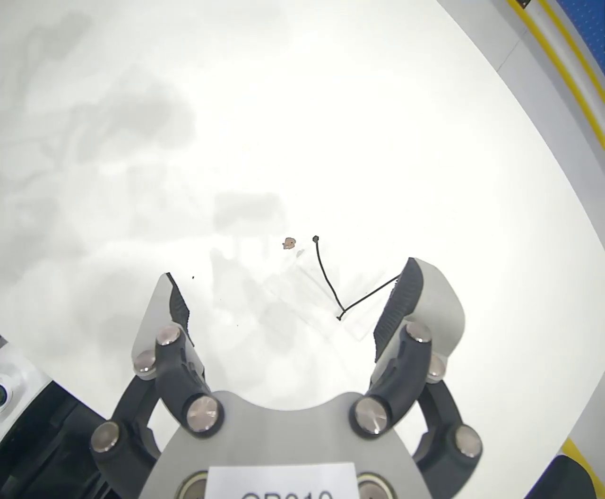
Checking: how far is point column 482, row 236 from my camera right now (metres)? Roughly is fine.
0.29 metres
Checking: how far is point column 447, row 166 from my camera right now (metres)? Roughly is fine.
0.28 metres
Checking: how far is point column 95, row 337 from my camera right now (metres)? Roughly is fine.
0.19 metres
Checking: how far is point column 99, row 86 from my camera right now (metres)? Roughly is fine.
0.20 metres
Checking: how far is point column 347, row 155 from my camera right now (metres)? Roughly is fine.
0.26 metres
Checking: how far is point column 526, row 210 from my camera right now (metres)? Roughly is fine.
0.30 metres
